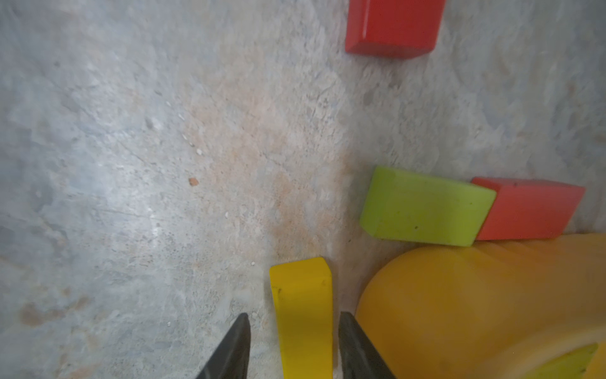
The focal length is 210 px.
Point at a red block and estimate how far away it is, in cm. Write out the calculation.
Location: (533, 208)
Edge pixels: (528, 180), (528, 238)
Span in pixels = 238 − 180 = 58 px
Real span ≈ 3.2 cm
Depth = focal length × real span ÷ span in pixels = 210 × 3.2 ÷ 58 = 11.6 cm
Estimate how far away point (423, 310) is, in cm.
8.6
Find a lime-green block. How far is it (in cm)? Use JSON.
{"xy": [417, 207], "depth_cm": 10.0}
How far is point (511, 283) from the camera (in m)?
0.09
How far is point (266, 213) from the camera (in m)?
0.10
